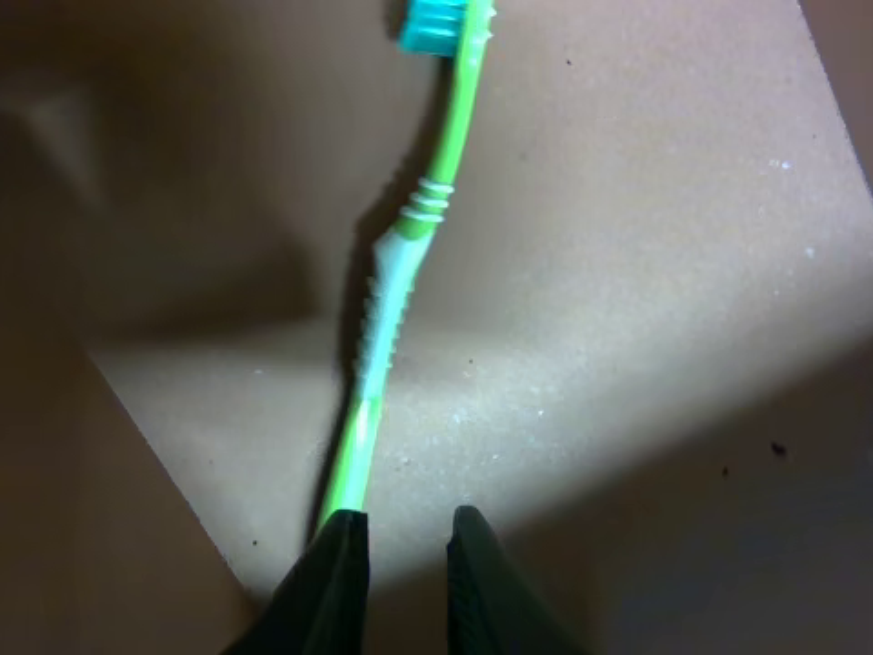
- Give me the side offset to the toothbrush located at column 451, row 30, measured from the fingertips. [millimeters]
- It comes to 13 mm right.
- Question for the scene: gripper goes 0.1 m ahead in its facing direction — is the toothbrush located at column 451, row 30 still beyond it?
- no
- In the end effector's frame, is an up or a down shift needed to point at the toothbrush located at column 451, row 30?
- It's up.
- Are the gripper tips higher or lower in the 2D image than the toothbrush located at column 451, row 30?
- The gripper tips are lower in the 2D image.
